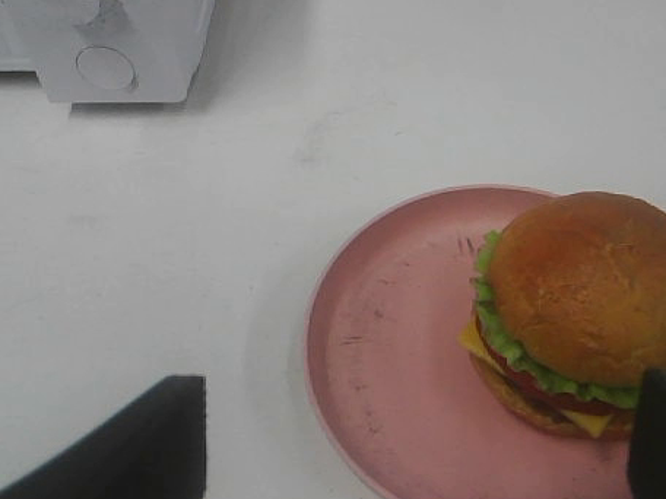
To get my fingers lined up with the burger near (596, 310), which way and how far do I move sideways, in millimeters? 75 right
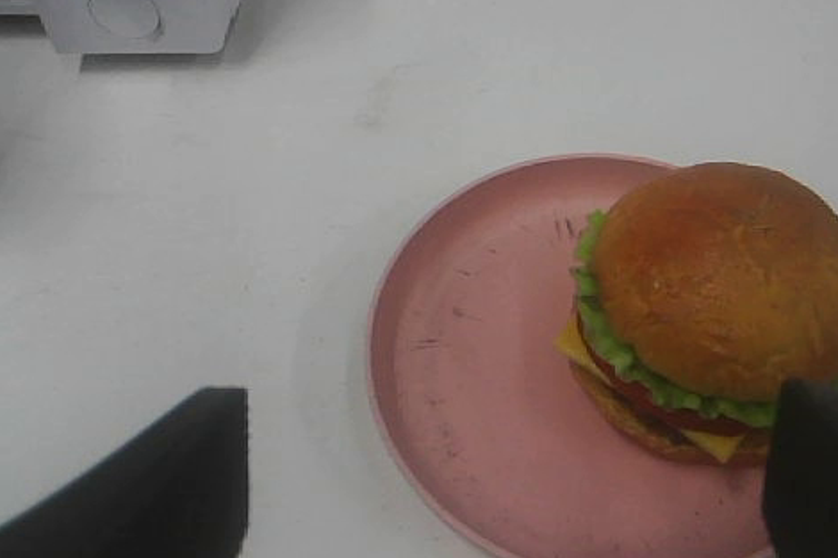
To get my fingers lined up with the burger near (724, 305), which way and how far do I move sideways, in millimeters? 75 right
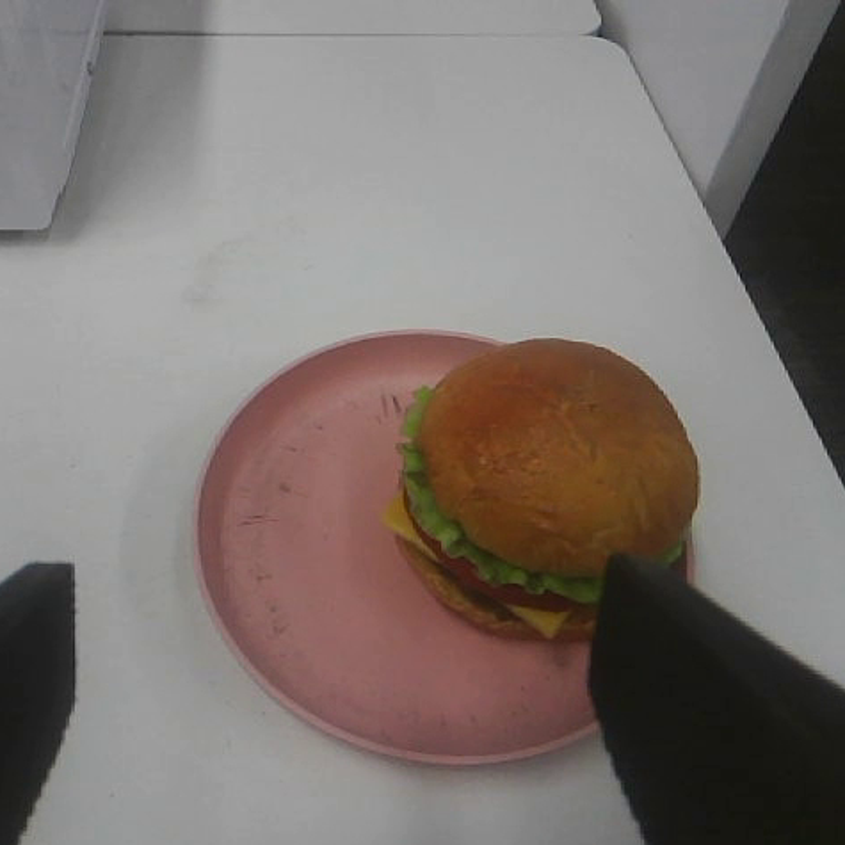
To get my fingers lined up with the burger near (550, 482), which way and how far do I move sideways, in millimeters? 75 right
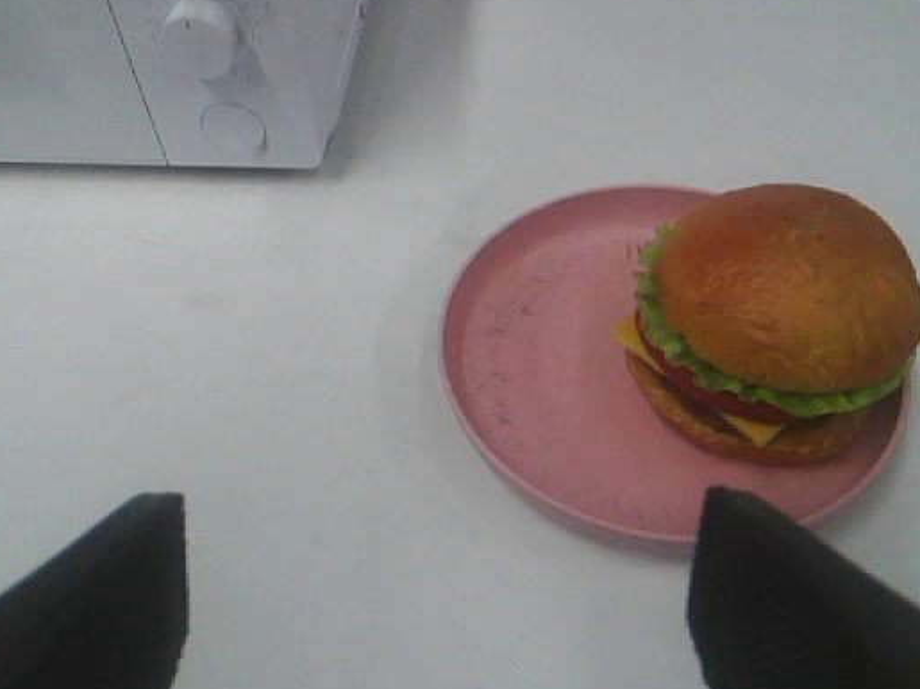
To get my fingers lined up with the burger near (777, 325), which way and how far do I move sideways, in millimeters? 135 right
